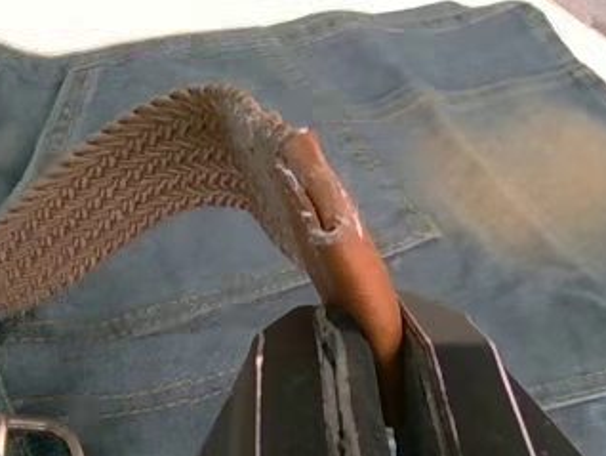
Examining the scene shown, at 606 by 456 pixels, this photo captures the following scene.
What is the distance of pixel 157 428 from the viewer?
0.241m

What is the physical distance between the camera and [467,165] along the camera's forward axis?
405mm

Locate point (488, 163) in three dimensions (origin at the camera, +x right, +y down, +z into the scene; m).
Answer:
(0.102, -0.035, 0.414)

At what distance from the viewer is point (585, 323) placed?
33.2cm

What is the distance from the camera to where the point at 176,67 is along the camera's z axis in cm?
38.3

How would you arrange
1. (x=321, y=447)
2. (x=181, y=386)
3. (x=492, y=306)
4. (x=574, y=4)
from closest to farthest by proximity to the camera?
(x=321, y=447) < (x=181, y=386) < (x=492, y=306) < (x=574, y=4)

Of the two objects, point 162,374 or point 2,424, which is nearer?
point 2,424

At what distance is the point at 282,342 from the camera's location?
3.07 inches

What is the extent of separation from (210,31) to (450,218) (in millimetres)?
167

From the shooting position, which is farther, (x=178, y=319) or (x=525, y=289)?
(x=525, y=289)

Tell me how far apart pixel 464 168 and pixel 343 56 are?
3.91 inches

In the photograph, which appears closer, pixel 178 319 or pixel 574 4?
pixel 178 319

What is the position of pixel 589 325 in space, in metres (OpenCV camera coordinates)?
(0.128, 0.044, 0.331)

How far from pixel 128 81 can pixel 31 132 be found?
6.4 cm

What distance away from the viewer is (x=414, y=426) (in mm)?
74

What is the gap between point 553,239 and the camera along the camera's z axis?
37.9 cm

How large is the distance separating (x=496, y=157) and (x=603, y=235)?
0.071 m

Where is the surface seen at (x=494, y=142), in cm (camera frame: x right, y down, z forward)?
(10.9, -4.8, 43.0)

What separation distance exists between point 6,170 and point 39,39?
0.373 ft

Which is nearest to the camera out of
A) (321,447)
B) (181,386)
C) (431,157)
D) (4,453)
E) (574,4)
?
(321,447)

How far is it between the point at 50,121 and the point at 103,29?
0.097 metres

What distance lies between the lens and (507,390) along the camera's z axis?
72 mm

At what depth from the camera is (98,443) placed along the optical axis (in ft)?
0.755
